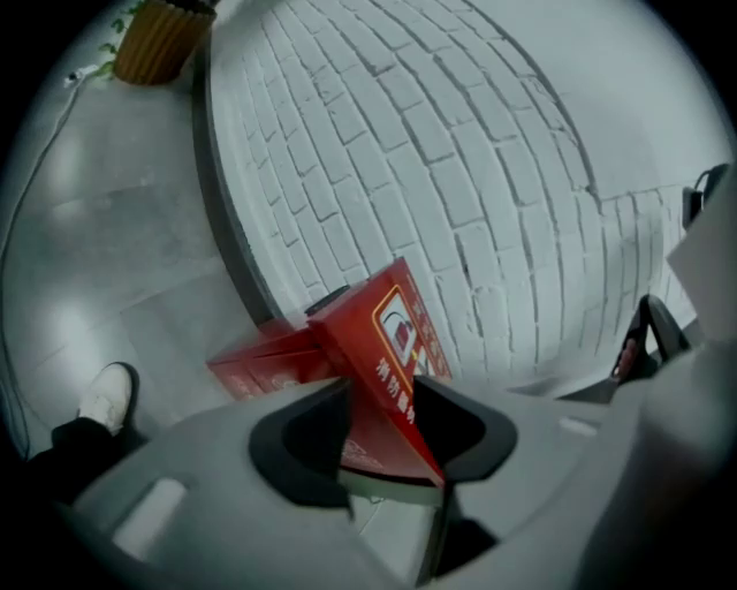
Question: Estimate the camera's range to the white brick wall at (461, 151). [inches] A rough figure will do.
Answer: About 8 inches

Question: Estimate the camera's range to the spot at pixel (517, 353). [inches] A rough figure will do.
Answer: About 11 inches

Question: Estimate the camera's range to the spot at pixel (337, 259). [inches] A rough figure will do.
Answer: About 14 inches

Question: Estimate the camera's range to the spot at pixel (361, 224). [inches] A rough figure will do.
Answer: About 12 inches

